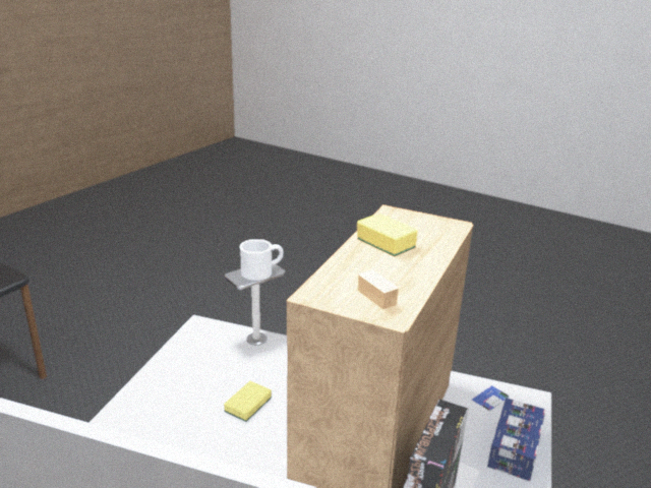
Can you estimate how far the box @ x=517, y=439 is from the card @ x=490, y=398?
approx 0.22 m
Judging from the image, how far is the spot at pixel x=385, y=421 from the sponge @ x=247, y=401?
My estimate is 0.47 m.
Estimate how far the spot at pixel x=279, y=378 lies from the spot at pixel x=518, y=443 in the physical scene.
Approximately 0.59 m.
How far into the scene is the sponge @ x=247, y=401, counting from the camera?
Its depth is about 1.44 m.
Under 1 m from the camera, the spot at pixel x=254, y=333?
no
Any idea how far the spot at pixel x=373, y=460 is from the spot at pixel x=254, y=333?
~0.65 m
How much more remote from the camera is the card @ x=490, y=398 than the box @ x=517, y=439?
Around 0.21 m deeper.
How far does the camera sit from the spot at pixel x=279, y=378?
I'd say 1.56 m.
